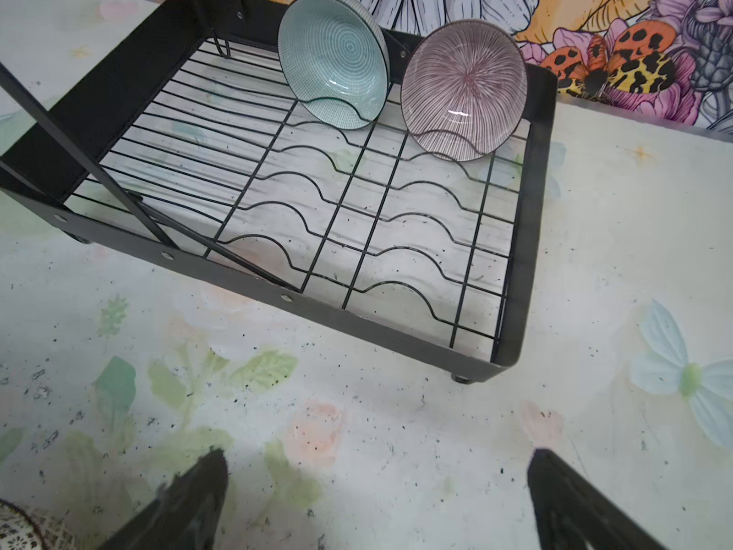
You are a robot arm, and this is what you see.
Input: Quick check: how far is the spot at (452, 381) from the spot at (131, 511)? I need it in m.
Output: Approx. 0.247 meters.
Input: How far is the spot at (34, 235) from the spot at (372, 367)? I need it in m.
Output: Approx. 0.344 meters.
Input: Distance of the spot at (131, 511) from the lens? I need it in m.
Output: Approx. 0.213 meters.
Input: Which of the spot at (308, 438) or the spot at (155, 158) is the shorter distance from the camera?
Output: The spot at (308, 438).
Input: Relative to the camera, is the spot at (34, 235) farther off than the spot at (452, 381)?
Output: Yes.
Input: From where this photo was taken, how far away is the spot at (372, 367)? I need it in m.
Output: Approx. 0.251 meters.
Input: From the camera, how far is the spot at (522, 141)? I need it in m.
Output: Approx. 0.326 meters.
